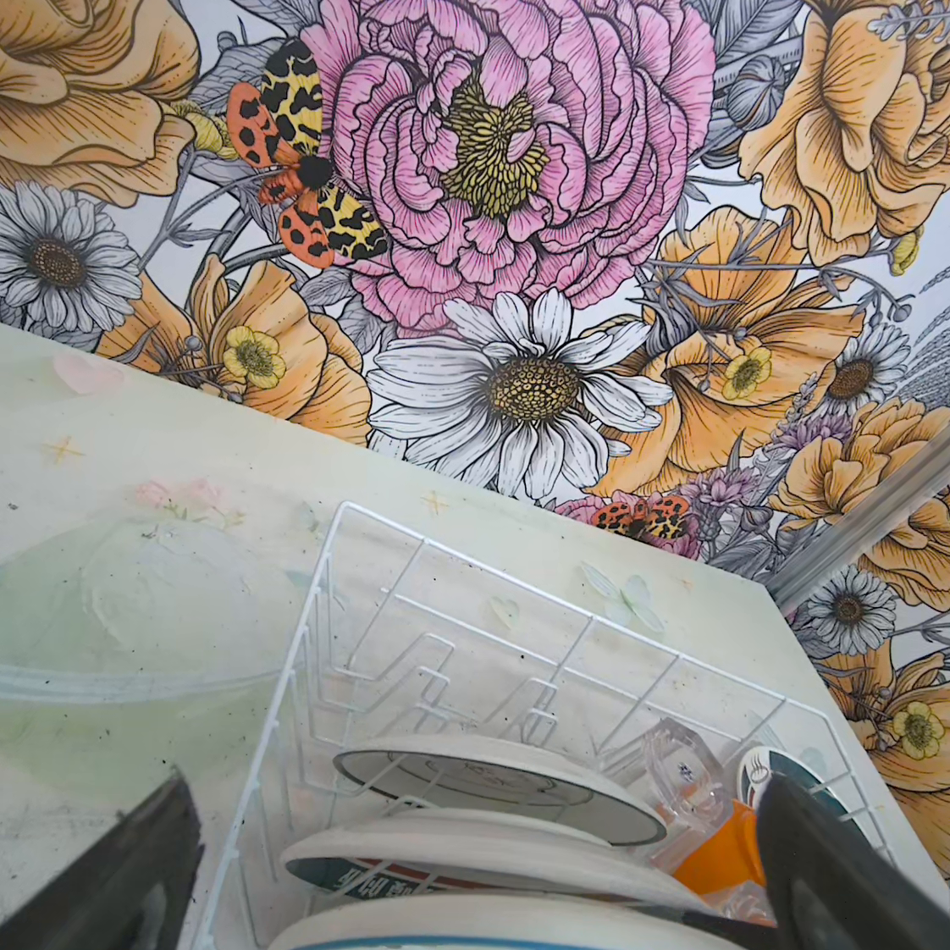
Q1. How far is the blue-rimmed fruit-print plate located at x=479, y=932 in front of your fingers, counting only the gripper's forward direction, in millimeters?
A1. approximately 29 millimeters

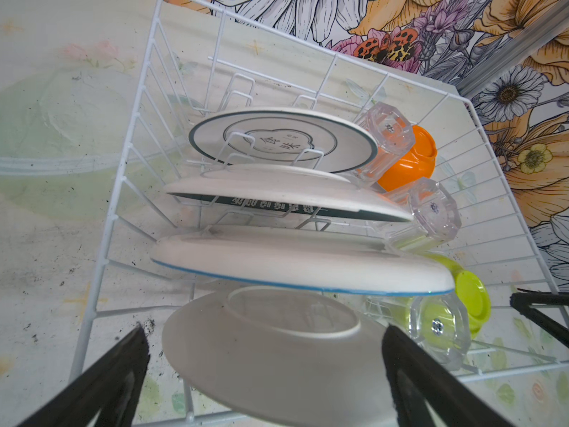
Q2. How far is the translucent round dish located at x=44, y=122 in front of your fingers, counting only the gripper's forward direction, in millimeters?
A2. approximately 214 millimeters

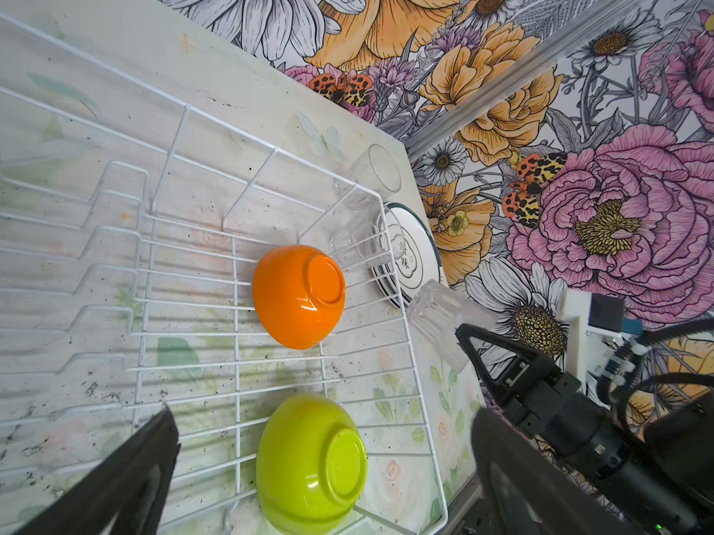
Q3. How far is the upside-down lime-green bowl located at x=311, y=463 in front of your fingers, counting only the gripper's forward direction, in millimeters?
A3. approximately 92 millimeters

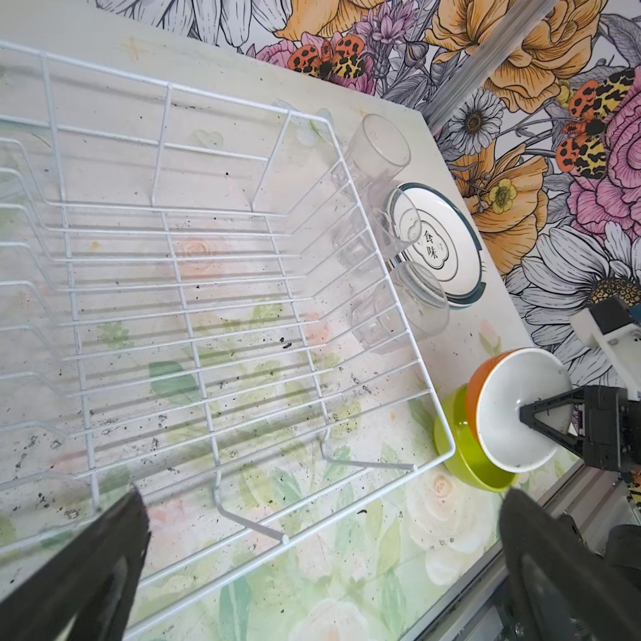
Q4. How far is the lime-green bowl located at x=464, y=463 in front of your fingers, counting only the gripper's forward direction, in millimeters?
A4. approximately 205 millimeters

